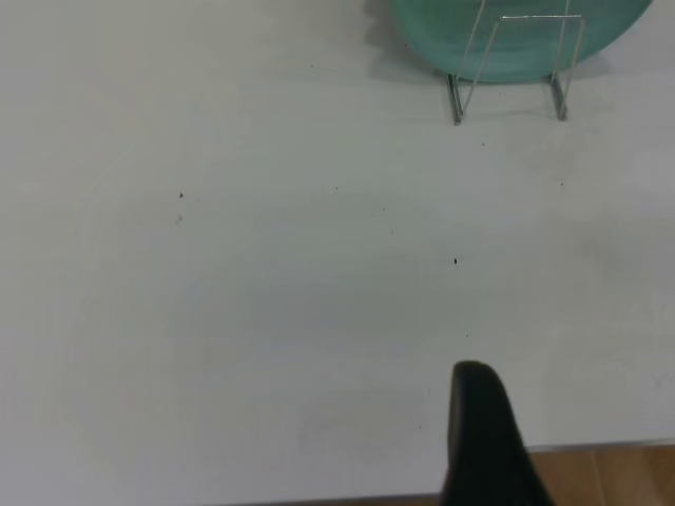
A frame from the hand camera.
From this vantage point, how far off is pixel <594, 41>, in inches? 20.1
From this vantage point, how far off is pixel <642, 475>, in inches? 15.8
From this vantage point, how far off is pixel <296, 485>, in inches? 15.8
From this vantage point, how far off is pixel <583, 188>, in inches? 19.3
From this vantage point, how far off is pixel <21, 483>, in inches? 16.1
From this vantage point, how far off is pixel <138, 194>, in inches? 19.9
